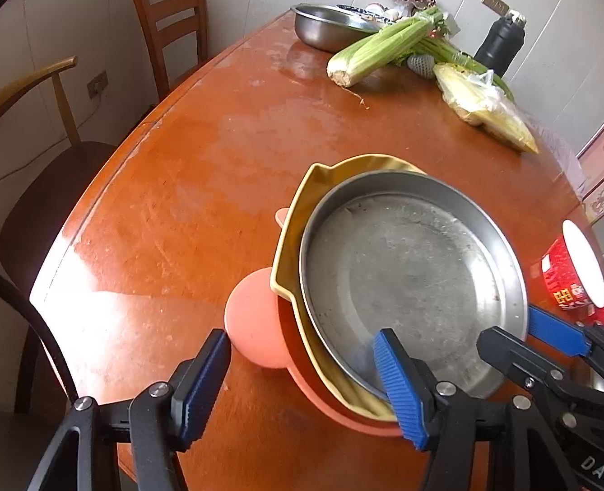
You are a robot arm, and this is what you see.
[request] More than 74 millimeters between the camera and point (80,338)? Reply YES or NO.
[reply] YES
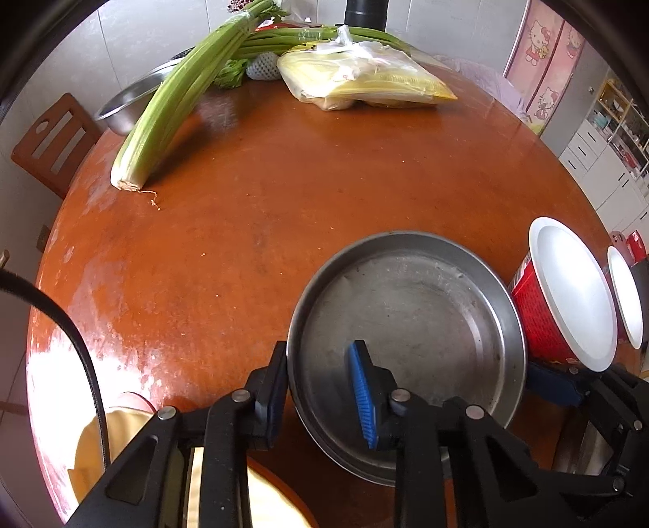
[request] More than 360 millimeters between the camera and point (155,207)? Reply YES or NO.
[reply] NO
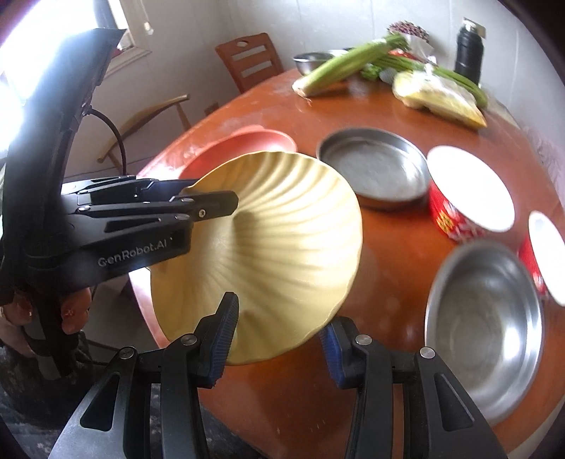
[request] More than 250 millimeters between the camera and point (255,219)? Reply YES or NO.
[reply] NO
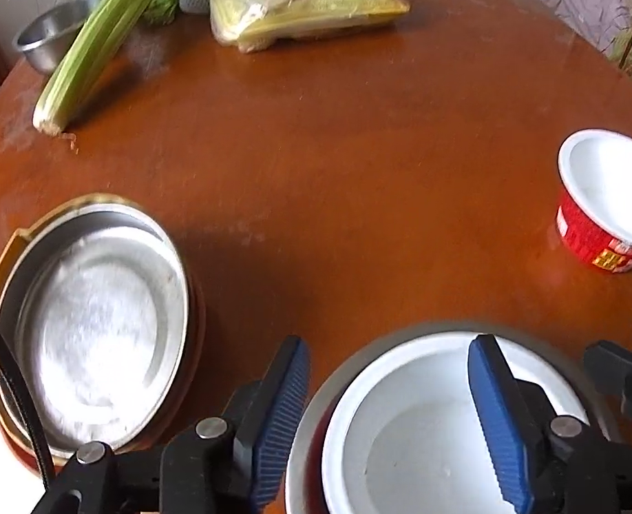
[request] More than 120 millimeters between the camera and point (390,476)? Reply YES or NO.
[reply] YES
